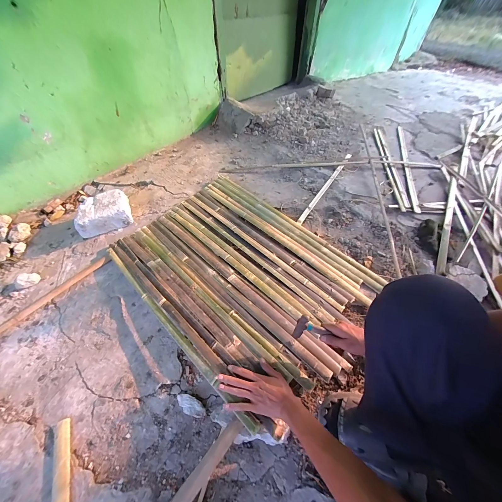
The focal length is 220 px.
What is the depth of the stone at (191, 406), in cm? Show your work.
Edge pixels: (177, 399), (206, 413)
Physical size ≈ 9.2 cm
Size in the image = √((206 - 177)² + (413 - 399)²) = 32 px
Depth = focal length · physical size / size in the image = 220 · 9.2 / 32 = 63.2 cm
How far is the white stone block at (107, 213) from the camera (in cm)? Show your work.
Edge pixels: (73, 223), (130, 205)
Physical size ≈ 28.5 cm
Size in the image = √((130 - 73)² + (223 - 205)²) = 60 px
Depth = focal length · physical size / size in the image = 220 · 28.5 / 60 = 104.5 cm
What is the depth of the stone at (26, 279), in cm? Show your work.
Edge pixels: (15, 280), (40, 279)
Physical size ≈ 10.5 cm
Size in the image = √((40 - 15)² + (280 - 279)²) = 25 px
Depth = focal length · physical size / size in the image = 220 · 10.5 / 25 = 92.4 cm
